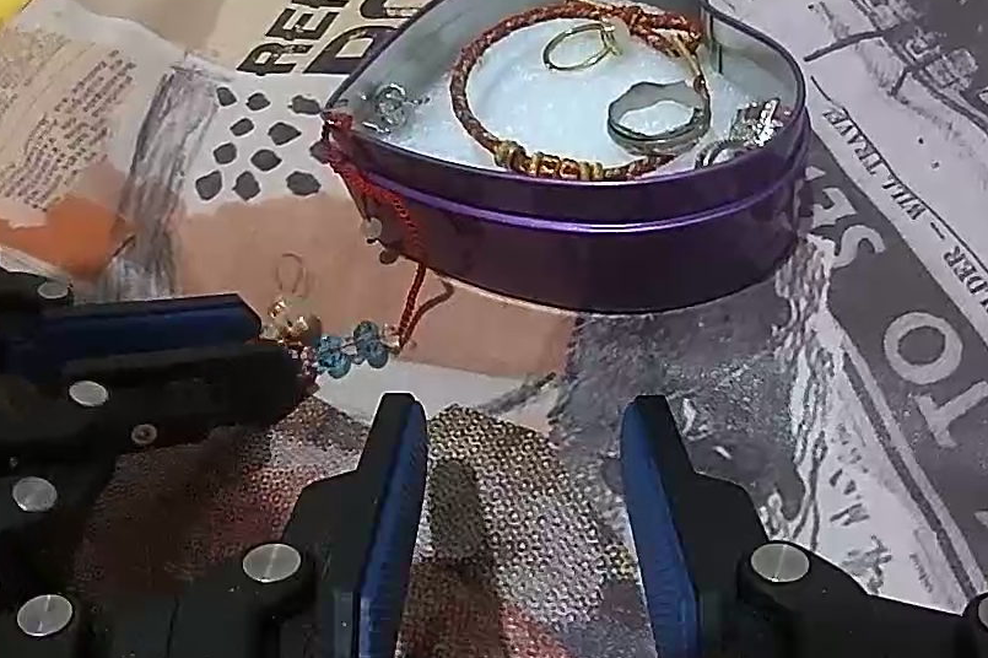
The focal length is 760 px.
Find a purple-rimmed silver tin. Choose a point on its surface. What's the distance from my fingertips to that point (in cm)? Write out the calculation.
Where the fingertips would meet: pixel (518, 444), depth ≈ 12.9 cm
Purple-rimmed silver tin: pixel (663, 239), depth ≈ 13.6 cm
Ahead = object depth - fingertip depth = 13.6 - 12.9 = 0.7 cm
Right of the fingertips ≈ 2.6 cm
Down from the fingertips ≈ -3.6 cm
Total distance = sqrt(ahead^2 + right^2 + down^2) = sqrt(0.7^2 + 2.6^2 + (-3.6)^2) = 4.5 cm
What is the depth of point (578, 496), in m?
0.13
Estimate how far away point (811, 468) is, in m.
0.12
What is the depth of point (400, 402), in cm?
11.7
